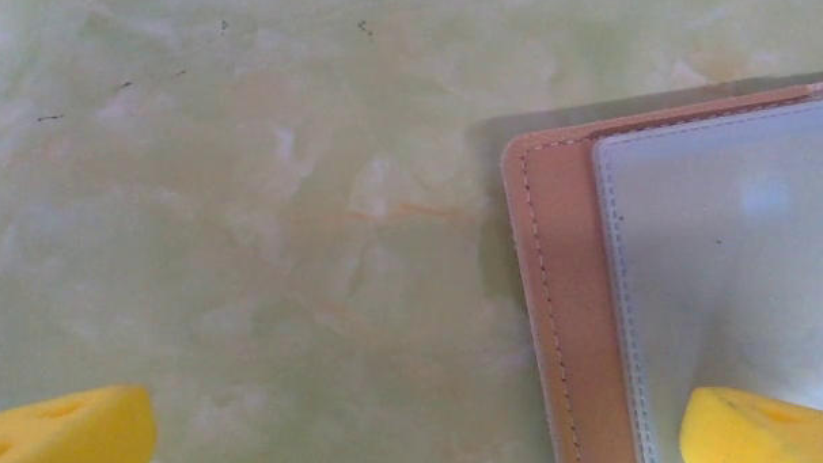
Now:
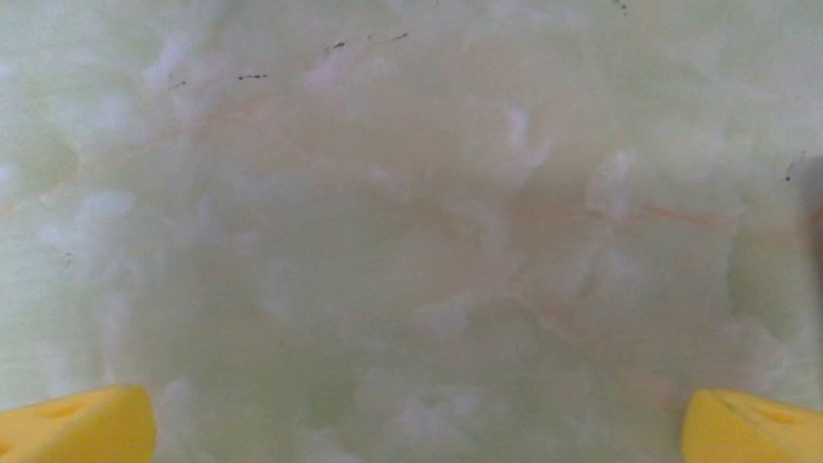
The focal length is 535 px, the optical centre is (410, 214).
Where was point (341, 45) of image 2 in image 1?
[128, 84]
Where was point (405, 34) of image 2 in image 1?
[183, 71]
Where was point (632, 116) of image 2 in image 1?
[384, 127]
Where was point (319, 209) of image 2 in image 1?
[114, 232]
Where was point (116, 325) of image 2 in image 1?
out of view
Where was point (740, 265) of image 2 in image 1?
[490, 251]
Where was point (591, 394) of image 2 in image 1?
[367, 381]
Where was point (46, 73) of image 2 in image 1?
out of view
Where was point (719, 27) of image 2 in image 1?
[452, 45]
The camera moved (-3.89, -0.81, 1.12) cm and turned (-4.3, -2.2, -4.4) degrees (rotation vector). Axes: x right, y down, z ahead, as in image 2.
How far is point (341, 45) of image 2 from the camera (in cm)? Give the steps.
Match in image 1: (128, 84)
Lens distortion: small
Corrected for the turn = (128, 84) rotated by (4.3, 2.2, 4.4) degrees = (160, 23)
Shift in x = 160 - 341 = -181 px
Pixels from centre = 160 - 410 = -250 px
Depth = (focal length · move right - pixels from centre · move ahead) / shift = (535 · (-3.89) - (-250) · 1.12) / (-181) = (-2081.15 - (-280)) / (-181) = -1801.15 / (-181) = 10.0 cm
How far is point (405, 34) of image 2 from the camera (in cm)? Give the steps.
Match in image 1: (183, 71)
Lens distortion: small
Corrected for the turn = (183, 71) rotated by (4.3, 2.2, 4.4) degrees = (215, 13)
Shift in x = 215 - 405 = -190 px
Pixels from centre = 215 - 410 = -195 px
Depth = (focal length · move right - pixels from centre · move ahead) / shift = (535 · (-3.89) - (-195) · 1.12) / (-190) = (-2081.15 - (-218.4)) / (-190) = -1862.75 / (-190) = 9.8 cm
